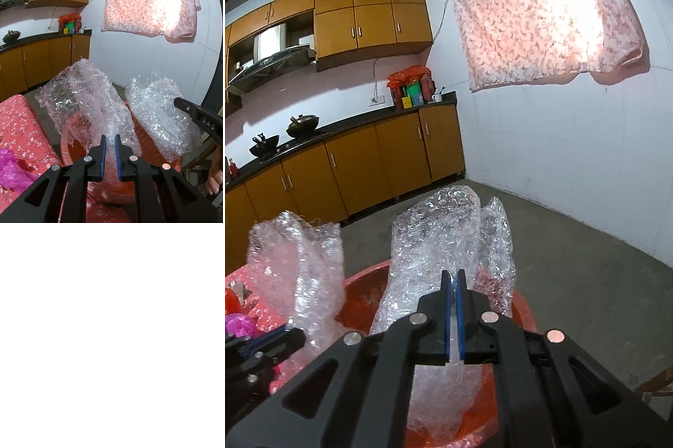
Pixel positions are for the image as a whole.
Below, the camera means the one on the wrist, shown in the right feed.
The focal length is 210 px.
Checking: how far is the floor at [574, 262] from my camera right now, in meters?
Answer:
about 0.870 m
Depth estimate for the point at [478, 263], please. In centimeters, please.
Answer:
about 12.8 cm
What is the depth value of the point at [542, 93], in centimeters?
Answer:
about 96.2 cm
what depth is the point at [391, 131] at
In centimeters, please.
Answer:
about 152.1 cm
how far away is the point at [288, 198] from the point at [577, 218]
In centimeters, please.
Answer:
about 202.9 cm
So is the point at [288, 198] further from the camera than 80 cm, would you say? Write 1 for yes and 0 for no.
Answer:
1
